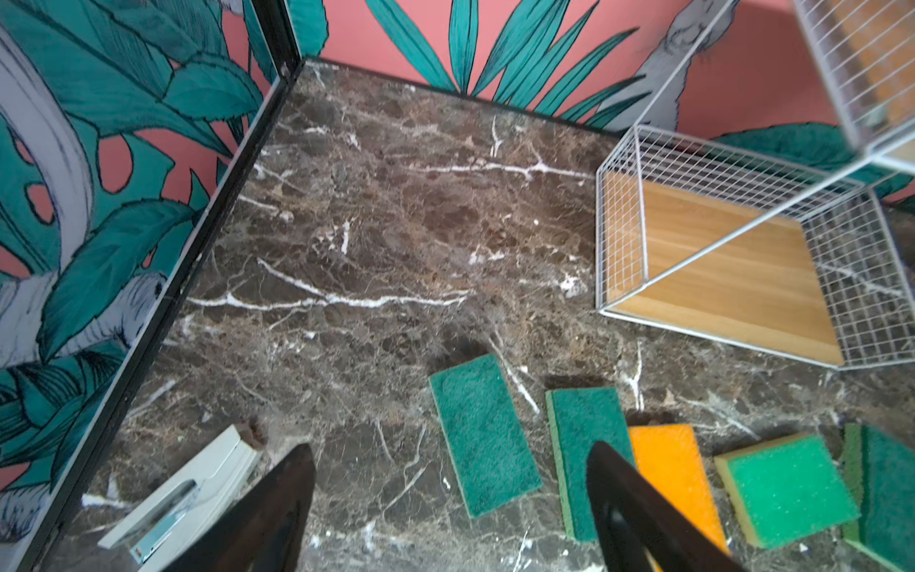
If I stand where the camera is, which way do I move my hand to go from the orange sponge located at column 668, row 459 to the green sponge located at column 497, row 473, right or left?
left
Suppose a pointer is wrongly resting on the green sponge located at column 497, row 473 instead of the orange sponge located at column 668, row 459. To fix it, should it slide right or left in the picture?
right
